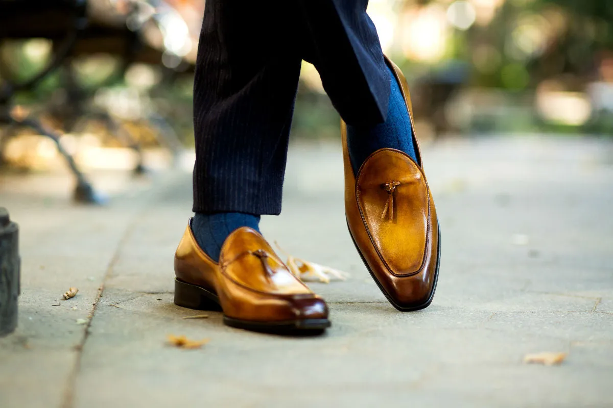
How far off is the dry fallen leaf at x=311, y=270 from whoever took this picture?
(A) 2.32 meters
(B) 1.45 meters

(B)

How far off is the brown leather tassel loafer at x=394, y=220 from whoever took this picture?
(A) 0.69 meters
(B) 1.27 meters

(B)

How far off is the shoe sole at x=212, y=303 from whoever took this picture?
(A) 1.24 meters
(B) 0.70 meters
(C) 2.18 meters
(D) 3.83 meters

(A)

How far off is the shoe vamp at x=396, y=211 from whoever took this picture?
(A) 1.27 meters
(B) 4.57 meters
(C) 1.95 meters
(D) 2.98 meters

(A)

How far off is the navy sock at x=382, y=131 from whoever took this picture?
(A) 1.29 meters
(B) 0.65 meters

(A)

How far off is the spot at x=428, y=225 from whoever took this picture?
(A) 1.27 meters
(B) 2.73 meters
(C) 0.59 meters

(A)

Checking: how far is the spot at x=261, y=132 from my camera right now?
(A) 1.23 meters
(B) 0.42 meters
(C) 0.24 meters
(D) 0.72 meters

(A)

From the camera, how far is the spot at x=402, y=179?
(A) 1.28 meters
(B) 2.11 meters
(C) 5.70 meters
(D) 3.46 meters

(A)

